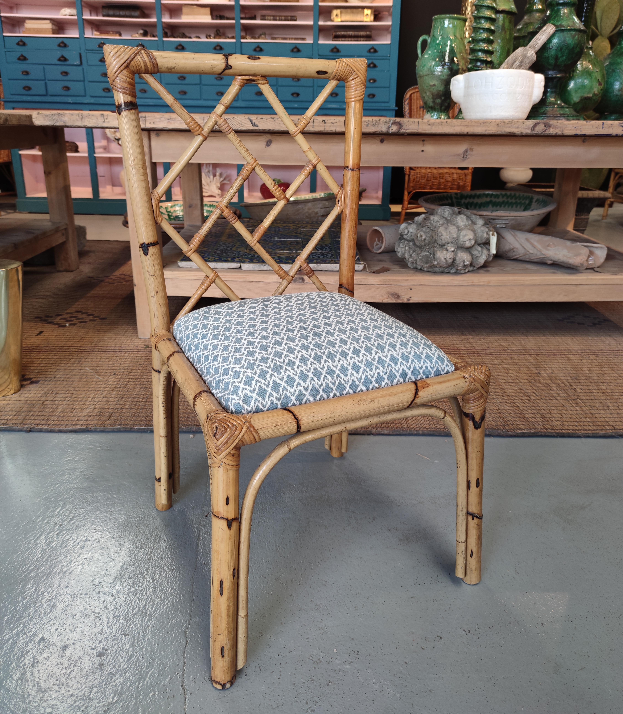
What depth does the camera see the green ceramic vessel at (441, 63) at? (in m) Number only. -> 2.70
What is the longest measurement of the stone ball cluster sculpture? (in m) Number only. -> 0.33
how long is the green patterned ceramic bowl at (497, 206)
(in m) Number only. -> 0.53
